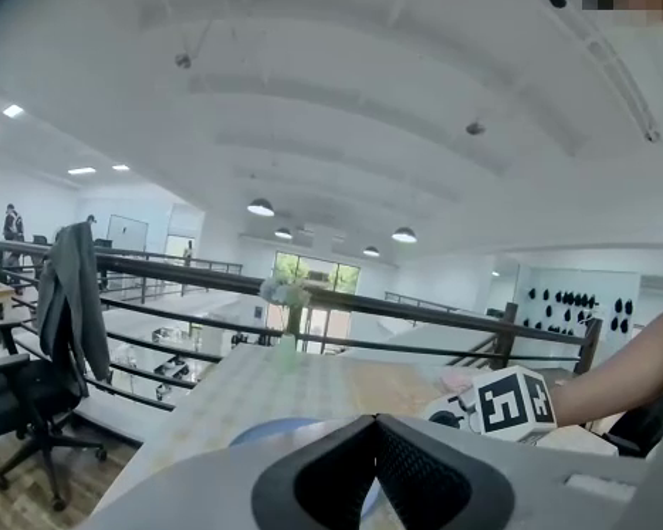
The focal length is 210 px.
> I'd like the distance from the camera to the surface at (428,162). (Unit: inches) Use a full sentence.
The surface at (428,162) has a depth from the camera of 136.6 in.
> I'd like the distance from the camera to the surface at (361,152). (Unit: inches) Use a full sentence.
The surface at (361,152) has a depth from the camera of 148.7 in.
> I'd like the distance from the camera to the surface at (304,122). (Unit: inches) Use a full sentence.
The surface at (304,122) has a depth from the camera of 134.8 in.
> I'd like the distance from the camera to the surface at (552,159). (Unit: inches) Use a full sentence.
The surface at (552,159) has a depth from the camera of 83.5 in.
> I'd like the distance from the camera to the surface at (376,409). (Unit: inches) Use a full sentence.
The surface at (376,409) has a depth from the camera of 19.0 in.
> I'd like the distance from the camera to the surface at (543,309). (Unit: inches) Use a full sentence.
The surface at (543,309) has a depth from the camera of 124.4 in.
